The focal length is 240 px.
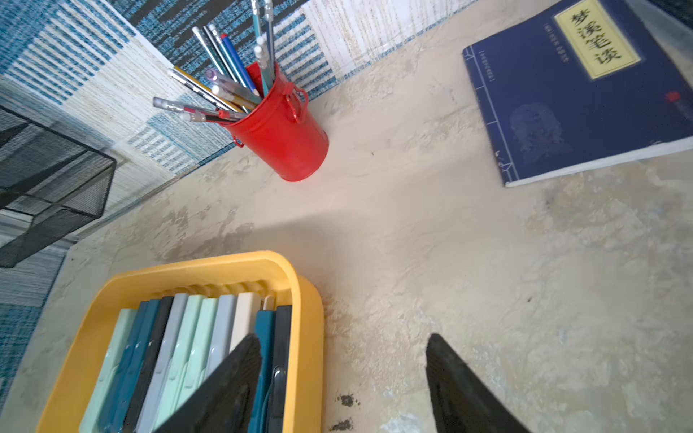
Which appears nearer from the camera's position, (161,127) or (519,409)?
(519,409)

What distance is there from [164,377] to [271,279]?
0.16 m

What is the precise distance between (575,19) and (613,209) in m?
0.19

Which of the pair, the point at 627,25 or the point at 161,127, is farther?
the point at 161,127

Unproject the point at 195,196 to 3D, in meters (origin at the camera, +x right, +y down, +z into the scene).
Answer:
(-0.280, -0.033, 0.462)

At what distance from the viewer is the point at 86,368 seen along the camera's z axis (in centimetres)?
32.8

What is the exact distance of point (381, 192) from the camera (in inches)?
11.14

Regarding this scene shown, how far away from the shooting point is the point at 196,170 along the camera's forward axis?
1.747 ft

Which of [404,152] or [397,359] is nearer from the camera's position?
[397,359]

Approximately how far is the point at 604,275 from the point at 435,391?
0.588 ft

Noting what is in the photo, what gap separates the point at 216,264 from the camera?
0.835ft

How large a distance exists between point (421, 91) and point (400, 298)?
243 millimetres

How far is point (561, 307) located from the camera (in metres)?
0.18

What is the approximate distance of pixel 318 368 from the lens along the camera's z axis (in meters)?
0.22

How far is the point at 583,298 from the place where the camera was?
17.5 cm

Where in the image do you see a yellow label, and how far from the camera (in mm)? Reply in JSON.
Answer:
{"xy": [596, 37], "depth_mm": 227}

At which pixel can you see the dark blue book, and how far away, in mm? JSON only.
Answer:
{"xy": [562, 112], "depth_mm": 219}

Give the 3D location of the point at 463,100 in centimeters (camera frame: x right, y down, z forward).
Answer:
(14.0, -12.4, 28.3)

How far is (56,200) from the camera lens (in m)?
0.54
